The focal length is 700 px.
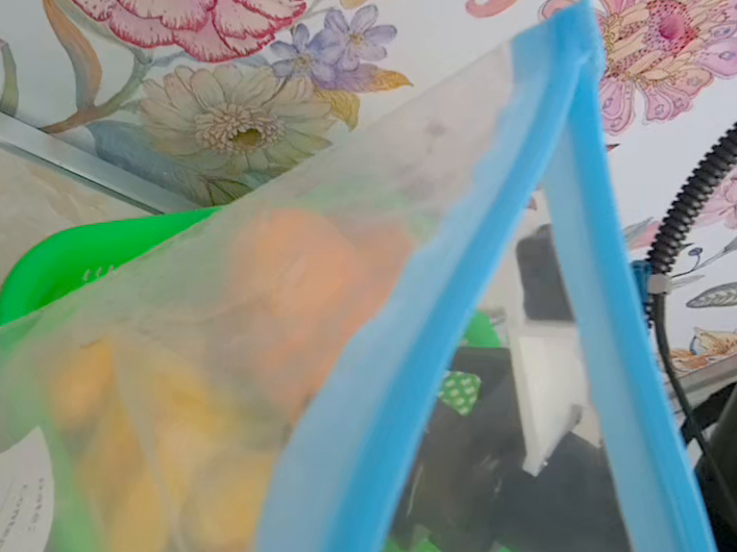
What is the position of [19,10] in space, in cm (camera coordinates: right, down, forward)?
(-21.4, -15.2, 40.3)

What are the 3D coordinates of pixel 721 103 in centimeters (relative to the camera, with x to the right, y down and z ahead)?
(24.4, -11.4, 54.8)

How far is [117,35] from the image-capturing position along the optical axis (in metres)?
0.427

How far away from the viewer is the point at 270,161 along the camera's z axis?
20.91 inches

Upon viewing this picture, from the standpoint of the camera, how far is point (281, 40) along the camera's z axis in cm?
44.7

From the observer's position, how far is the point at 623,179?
1.979 ft

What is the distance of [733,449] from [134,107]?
39.3 centimetres

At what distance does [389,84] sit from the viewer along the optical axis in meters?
0.488

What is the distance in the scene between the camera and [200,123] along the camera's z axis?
0.491 metres

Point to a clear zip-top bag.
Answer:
(353, 549)

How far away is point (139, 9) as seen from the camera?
0.415 m

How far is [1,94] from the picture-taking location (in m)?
0.449
